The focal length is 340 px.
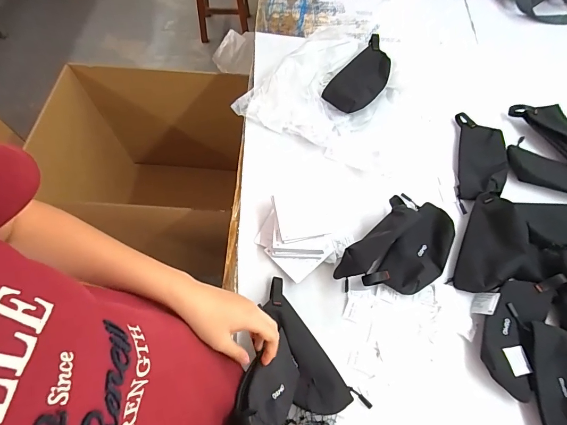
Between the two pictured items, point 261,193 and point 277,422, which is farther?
point 261,193

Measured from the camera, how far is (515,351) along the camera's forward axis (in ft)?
1.788

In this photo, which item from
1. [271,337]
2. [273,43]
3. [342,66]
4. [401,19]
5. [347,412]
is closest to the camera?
[271,337]

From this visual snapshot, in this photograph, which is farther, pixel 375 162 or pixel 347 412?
pixel 375 162

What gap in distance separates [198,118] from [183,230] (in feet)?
1.803

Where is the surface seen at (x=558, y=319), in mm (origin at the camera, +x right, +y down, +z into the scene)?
(468, 182, 577)

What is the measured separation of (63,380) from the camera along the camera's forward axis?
18.3 centimetres

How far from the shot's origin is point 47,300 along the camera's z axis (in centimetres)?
19.4

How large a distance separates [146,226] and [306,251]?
0.471 meters

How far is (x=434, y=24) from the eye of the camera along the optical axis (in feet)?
3.290

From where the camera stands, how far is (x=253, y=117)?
771mm

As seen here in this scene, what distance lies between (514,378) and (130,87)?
1.253m

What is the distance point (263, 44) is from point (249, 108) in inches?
10.13

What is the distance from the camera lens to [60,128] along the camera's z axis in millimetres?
1076

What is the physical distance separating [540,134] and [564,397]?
0.541 m

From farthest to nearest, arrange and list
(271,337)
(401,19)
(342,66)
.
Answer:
(401,19) > (342,66) > (271,337)

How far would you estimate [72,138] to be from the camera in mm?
1090

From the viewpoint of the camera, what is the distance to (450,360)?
56.1cm

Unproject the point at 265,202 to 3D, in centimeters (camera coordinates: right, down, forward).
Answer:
(-3.7, -2.0, 67.6)

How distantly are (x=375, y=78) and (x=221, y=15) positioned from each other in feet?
5.246

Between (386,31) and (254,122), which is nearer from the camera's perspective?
(254,122)

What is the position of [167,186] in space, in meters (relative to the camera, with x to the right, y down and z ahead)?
(-0.537, -0.120, 1.575)

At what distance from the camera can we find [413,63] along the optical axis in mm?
883
